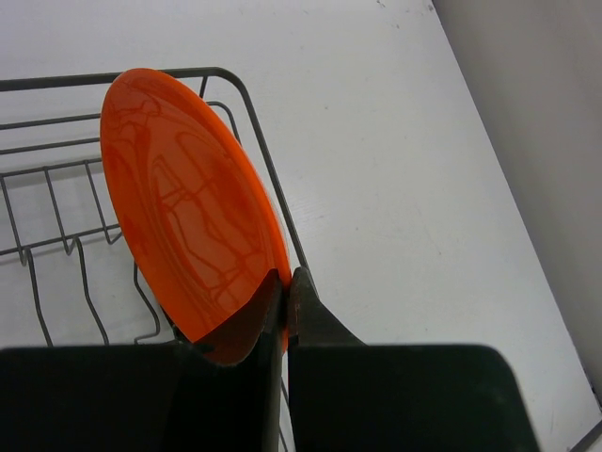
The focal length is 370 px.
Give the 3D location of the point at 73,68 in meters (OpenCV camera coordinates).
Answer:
(-0.219, -0.153, 0.351)

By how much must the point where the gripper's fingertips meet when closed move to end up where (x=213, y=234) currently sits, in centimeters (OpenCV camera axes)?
(-4.0, -1.6, 3.6)

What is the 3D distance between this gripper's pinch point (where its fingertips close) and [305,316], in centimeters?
5.6

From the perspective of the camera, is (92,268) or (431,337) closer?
(92,268)

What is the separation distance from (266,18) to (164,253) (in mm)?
362

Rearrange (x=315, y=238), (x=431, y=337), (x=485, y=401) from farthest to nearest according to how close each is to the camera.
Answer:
1. (x=431, y=337)
2. (x=315, y=238)
3. (x=485, y=401)

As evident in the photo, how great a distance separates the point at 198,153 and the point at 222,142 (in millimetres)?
43

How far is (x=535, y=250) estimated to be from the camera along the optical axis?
577 mm

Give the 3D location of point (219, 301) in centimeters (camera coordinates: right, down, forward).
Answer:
(-4.5, 3.9, 20.1)

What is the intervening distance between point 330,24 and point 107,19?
26.9cm

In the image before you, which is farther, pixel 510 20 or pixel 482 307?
pixel 510 20

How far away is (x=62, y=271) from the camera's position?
312 mm

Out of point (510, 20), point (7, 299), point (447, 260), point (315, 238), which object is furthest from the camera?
point (510, 20)

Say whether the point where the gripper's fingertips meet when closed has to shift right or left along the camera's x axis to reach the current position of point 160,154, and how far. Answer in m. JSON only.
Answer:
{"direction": "left", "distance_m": 0.065}

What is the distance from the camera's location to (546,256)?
1.881 feet

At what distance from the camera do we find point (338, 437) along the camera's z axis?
0.029 metres

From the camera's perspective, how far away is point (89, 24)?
366mm

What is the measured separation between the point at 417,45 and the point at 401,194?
0.805ft

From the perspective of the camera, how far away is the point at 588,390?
53.0 centimetres

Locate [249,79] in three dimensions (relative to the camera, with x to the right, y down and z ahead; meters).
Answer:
(-0.061, -0.170, 0.423)

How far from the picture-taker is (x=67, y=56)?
35.1 cm

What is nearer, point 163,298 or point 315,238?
point 163,298

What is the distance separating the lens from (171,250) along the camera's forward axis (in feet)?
0.692

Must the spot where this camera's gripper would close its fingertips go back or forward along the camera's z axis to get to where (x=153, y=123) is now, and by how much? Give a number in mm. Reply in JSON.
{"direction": "forward", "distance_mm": 24}

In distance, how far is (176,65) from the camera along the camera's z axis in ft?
1.288

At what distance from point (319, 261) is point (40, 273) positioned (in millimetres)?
257
